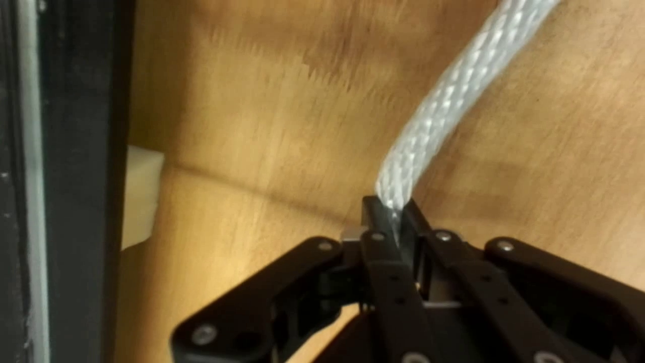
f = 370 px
I'd like to know how much farther the small cream block at (x=140, y=198) is than the point at (x=38, y=117) from where the camera is.
1. 5 cm
2. 3 cm
Answer: 1.
From the camera, how far is the point at (x=351, y=70)?
1. 9 cm
2. 5 cm
3. 3 cm
4. 17 cm
Answer: 4.
Out of the point at (x=626, y=106) and the point at (x=97, y=76), which one is the farther away?
1. the point at (x=97, y=76)
2. the point at (x=626, y=106)
Answer: 2.
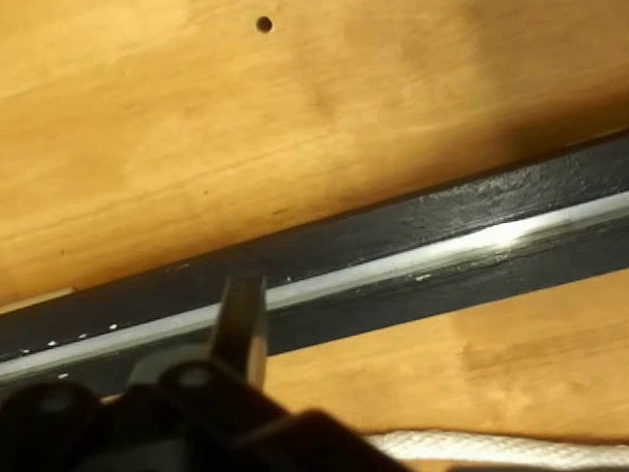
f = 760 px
I'd like to know how much farther the point at (x=96, y=181) is than the point at (x=623, y=55) from where the camera is.
1. 5 cm
2. 2 cm
3. 9 cm
Answer: 3.
From the camera, how far is the bar at (x=442, y=254)?
1. 40 cm
2. 68 cm
Answer: 1.
Out of the point at (x=479, y=252) and the point at (x=231, y=217), which one is the farther away?
1. the point at (x=479, y=252)
2. the point at (x=231, y=217)
Answer: 2.
